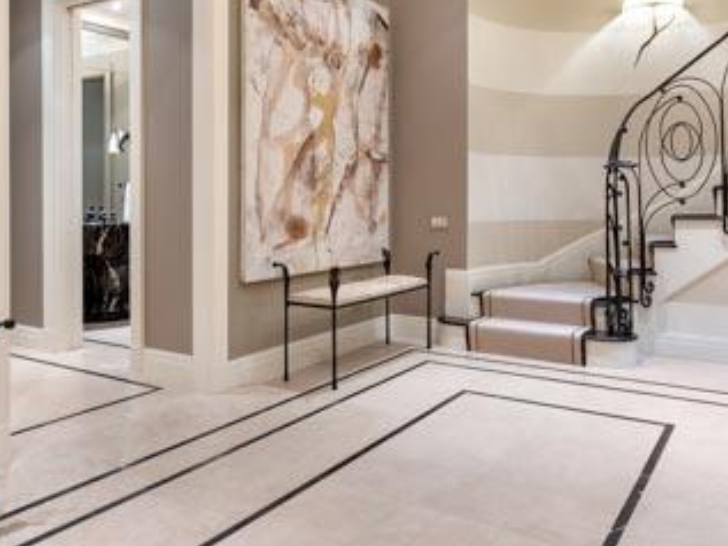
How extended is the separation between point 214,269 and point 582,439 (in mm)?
2270

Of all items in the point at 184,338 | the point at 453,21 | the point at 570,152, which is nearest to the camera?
the point at 184,338

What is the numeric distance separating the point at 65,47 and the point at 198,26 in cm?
184

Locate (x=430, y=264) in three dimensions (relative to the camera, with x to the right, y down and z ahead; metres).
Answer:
(0.54, -0.09, 5.22)

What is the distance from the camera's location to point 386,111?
17.6 ft

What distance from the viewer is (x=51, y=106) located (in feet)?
16.5

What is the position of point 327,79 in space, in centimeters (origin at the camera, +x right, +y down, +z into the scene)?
(-26, -144, 465)

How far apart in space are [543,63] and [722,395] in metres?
3.32

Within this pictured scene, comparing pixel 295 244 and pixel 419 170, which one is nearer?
pixel 295 244

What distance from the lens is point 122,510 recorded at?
8.55 feet

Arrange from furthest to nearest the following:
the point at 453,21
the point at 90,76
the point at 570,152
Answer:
the point at 90,76 → the point at 570,152 → the point at 453,21

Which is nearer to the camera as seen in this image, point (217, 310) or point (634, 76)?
point (217, 310)

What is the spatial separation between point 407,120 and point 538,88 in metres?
1.37

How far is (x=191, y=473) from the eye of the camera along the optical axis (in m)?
2.94

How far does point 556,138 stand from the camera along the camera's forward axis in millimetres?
5975

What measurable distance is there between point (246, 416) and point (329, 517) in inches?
49.4

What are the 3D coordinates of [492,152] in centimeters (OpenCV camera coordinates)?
(111, -105, 546)

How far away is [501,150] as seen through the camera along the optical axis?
18.2ft

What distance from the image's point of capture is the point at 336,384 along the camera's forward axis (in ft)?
13.8

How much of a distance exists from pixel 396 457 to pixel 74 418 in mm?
1847

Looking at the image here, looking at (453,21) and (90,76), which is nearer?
(453,21)

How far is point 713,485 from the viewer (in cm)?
276

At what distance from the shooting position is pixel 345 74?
15.8ft
